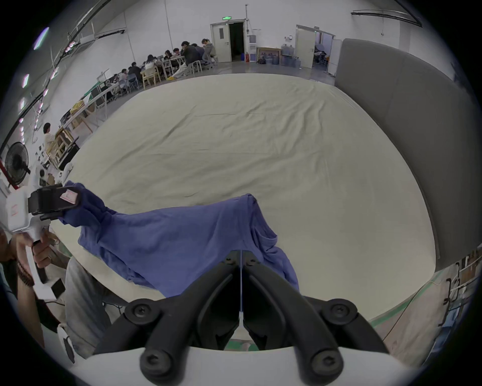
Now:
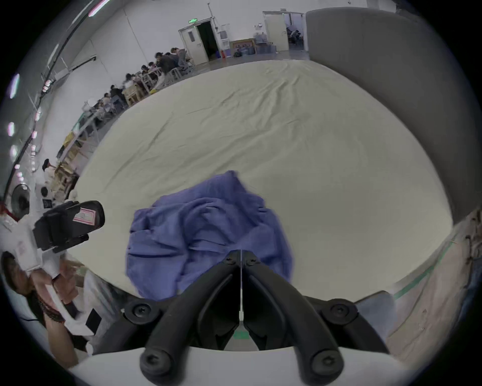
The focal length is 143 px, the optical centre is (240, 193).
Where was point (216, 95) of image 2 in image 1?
[240, 102]
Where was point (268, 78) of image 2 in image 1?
[295, 97]
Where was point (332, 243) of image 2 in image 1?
[335, 280]
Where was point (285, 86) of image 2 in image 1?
[311, 110]
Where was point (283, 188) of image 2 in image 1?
[301, 222]
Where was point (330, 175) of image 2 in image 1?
[344, 216]
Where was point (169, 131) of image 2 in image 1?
[187, 128]
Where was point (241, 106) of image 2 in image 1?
[267, 122]
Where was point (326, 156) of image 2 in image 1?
[343, 197]
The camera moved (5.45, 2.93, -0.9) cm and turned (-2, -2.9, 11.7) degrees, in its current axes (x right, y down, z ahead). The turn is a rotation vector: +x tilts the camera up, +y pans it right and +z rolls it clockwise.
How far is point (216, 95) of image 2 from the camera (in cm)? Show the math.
Same point in image 1: (240, 102)
Lens distortion: too large to triangulate
Depth by eye ≈ 52.1 cm
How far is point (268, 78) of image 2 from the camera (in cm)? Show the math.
Same point in image 1: (295, 97)
Lens distortion: too large to triangulate
Depth by eye ≈ 54.3 cm
